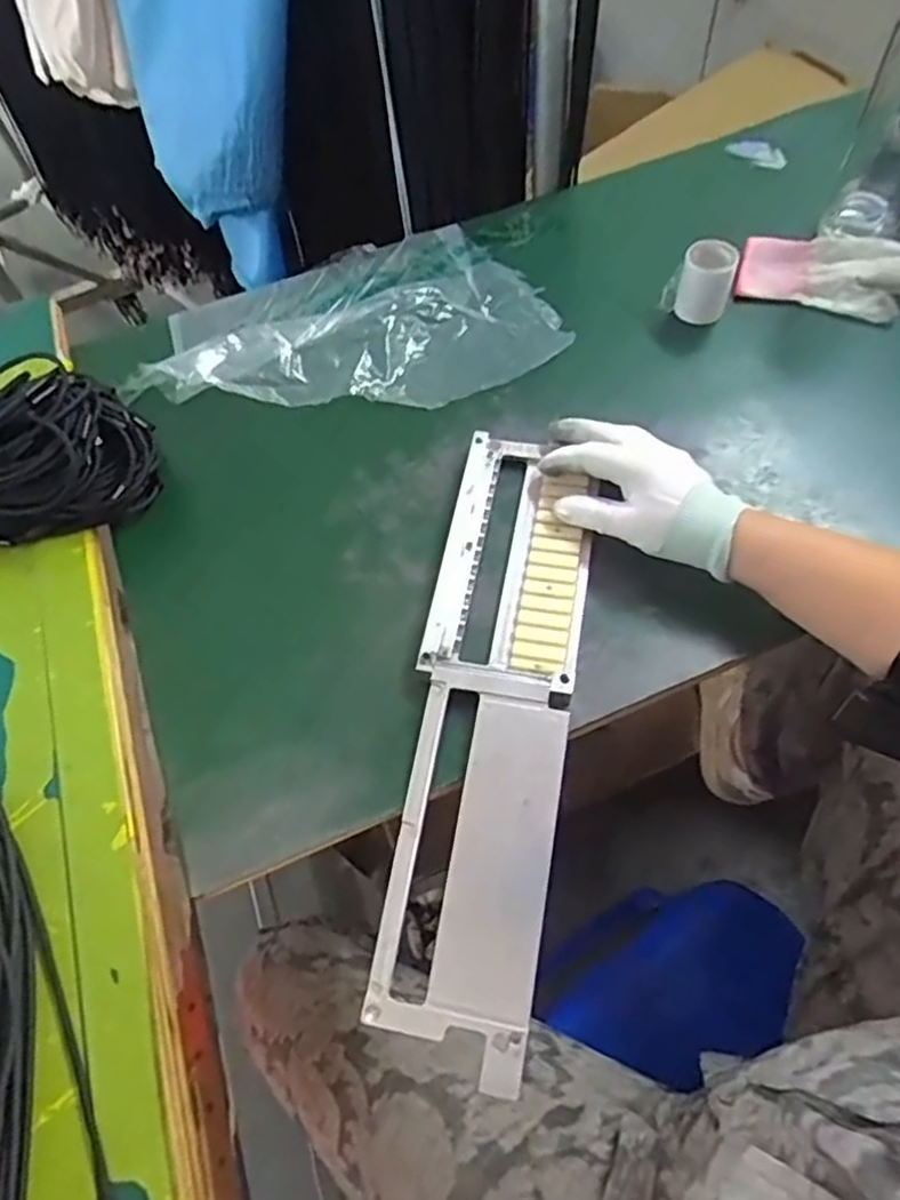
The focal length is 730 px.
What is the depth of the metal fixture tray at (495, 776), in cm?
46.1
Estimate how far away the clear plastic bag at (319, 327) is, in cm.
63.4
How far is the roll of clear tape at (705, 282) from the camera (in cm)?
60.9
